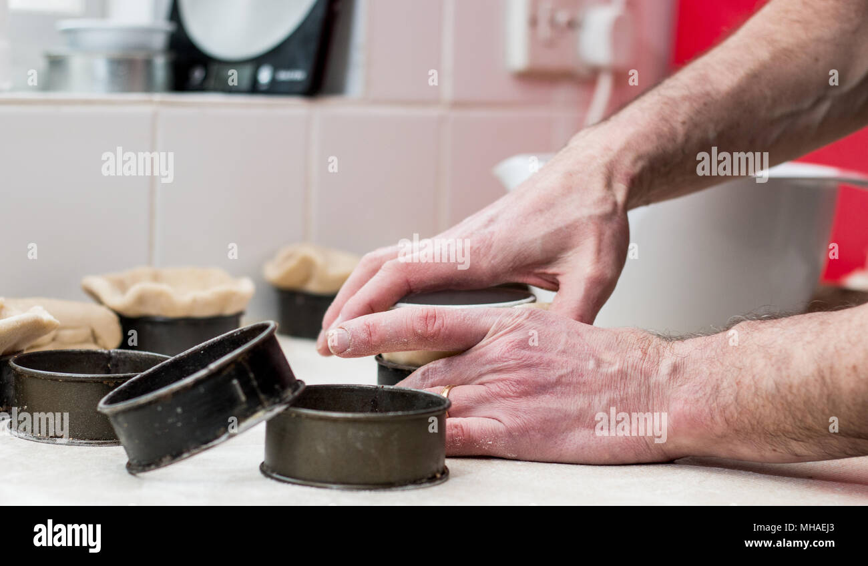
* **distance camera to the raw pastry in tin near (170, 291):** 809 millimeters.
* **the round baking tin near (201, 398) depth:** 592 millimeters.
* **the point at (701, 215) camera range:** 857 millimeters.
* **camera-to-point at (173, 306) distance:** 810 millimeters.
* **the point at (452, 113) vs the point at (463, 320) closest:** The point at (463, 320).
